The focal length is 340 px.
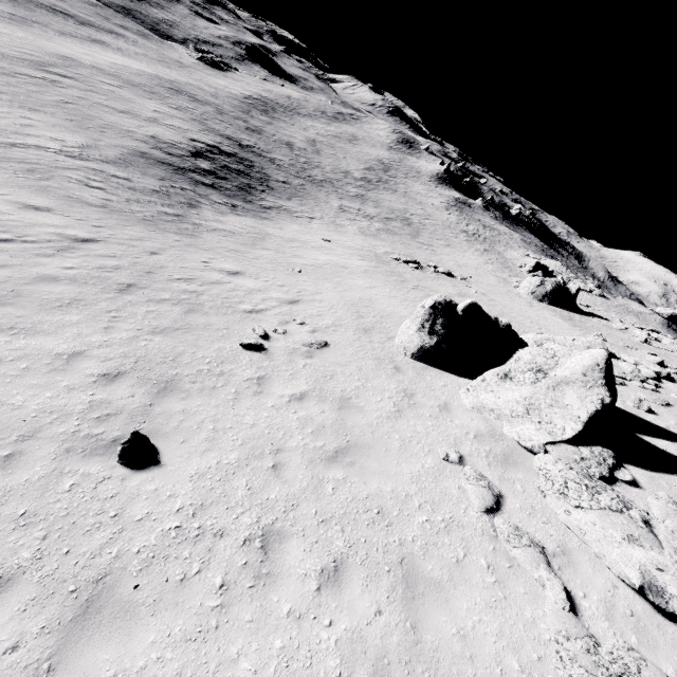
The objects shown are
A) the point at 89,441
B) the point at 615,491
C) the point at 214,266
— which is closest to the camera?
the point at 89,441

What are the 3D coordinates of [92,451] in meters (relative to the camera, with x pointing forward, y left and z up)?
(5.80, 4.22, -1.93)

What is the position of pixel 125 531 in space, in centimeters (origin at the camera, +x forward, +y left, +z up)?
(487, 307, -278)

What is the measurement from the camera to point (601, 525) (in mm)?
6438

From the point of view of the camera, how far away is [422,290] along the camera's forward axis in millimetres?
22062

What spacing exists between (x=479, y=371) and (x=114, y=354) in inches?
420

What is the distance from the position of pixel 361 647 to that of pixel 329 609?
1.86 ft

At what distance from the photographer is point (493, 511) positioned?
6.68 meters

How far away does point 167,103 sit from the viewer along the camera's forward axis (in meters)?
42.5

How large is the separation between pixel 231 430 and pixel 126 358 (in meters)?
3.33

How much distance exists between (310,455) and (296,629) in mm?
2966

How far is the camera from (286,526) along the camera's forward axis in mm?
5539

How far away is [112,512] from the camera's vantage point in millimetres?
5043

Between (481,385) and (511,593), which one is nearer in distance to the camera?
(511,593)

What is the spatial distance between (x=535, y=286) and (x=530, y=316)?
9.59 m

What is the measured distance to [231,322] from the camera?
11.2 metres

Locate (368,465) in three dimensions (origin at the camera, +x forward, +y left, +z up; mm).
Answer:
(7070, -630, -2662)

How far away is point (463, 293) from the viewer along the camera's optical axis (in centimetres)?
2436

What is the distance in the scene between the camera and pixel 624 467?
870 centimetres

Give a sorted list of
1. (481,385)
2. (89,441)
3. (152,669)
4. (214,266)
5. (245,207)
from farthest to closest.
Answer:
(245,207) > (214,266) > (481,385) > (89,441) > (152,669)

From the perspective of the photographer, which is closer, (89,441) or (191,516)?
(191,516)

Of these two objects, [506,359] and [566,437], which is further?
[506,359]

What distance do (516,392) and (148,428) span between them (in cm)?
960
